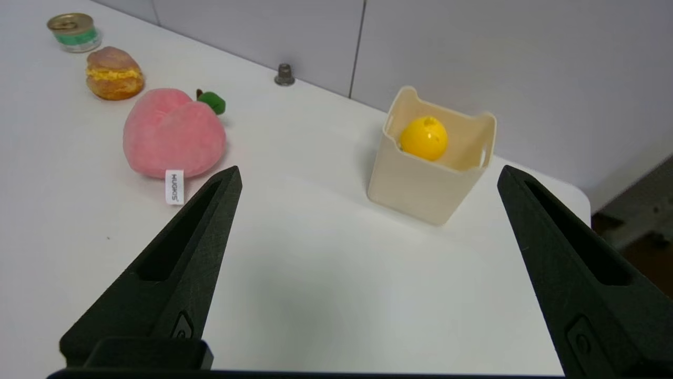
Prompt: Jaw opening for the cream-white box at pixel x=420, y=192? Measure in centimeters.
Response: In reality, the cream-white box at pixel x=420, y=192 is 11.3 centimeters wide.

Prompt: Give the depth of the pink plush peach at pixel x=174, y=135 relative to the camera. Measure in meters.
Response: In this image, the depth of the pink plush peach at pixel x=174, y=135 is roughly 0.395 meters.

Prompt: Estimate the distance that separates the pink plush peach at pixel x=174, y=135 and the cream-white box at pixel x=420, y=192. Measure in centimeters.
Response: The distance of the pink plush peach at pixel x=174, y=135 from the cream-white box at pixel x=420, y=192 is about 29.7 centimeters.

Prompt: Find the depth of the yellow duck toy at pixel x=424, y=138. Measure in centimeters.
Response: From where the picture was taken, the yellow duck toy at pixel x=424, y=138 is about 39.1 centimeters away.

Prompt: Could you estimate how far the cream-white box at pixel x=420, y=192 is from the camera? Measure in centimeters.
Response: The cream-white box at pixel x=420, y=192 has a depth from the camera of 40.9 centimeters.

